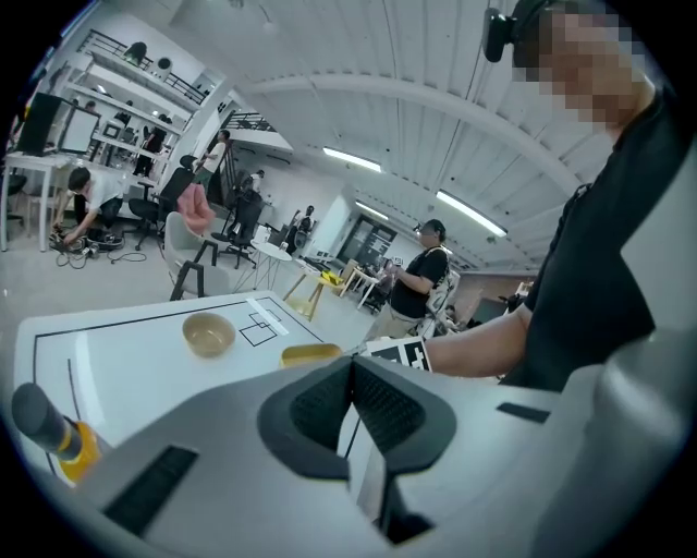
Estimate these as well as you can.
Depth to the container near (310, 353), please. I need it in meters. Roughly 0.36 metres from the viewpoint.
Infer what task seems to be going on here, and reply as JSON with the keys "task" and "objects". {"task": "tabletop manipulation with a gripper, possibly handling the items on the table", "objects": ["tan bowl", "yellow dish-like object", "item with a dark handle and yellow part"]}
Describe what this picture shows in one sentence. A fisheye view past a dark two-jawed gripper shows a white table with a tan bowl and a yellow object on it, a person in a black shirt standing close by, and several people in a large, bright workspace behind.
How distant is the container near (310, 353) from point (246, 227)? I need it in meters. About 2.40 metres apart.
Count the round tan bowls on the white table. There is one round tan bowl on the white table.
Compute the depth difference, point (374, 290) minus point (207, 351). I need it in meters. Roughly 3.81 metres farther from the camera.
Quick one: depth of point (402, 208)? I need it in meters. That's 4.51 metres.
